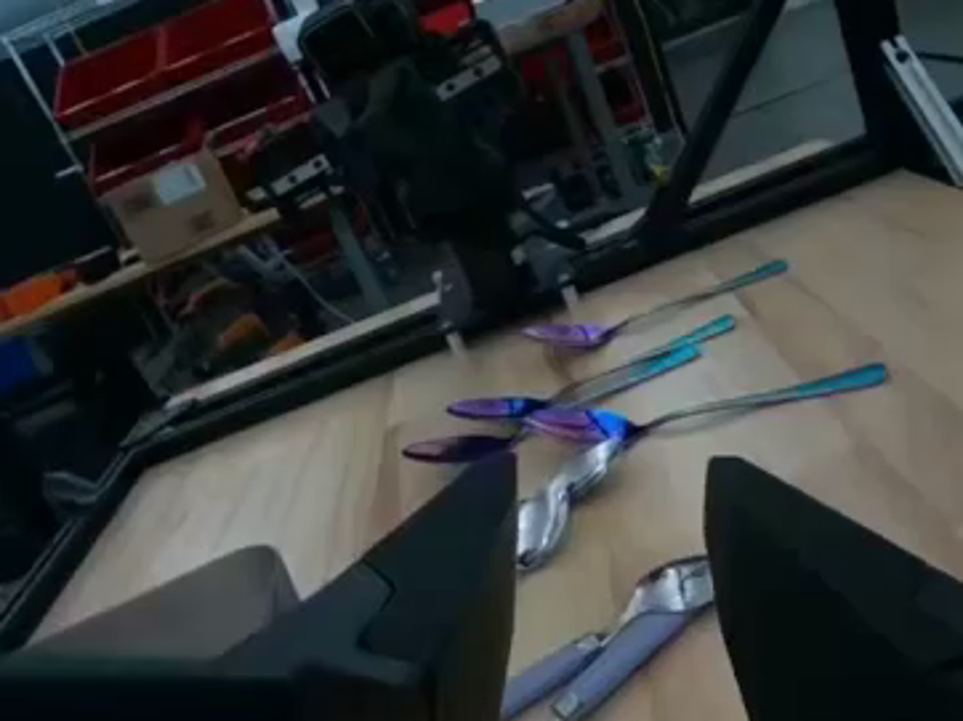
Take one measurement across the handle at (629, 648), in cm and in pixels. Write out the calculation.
Real size: about 6.3 cm
Endpoints: (556, 716), (670, 612)
Apparent size = sqrt((670 - 556)^2 + (716 - 612)^2) = 154 px
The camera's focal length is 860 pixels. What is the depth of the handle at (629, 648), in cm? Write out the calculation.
Depth = focal length * real size / apparent size = 860 * 6.3 / 154 = 35.2 cm
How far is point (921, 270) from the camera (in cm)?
56.1
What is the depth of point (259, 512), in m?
0.605
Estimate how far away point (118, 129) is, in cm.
353.9
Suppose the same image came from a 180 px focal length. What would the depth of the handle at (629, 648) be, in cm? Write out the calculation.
Depth = focal length * real size / apparent size = 180 * 6.3 / 154 = 7.4 cm
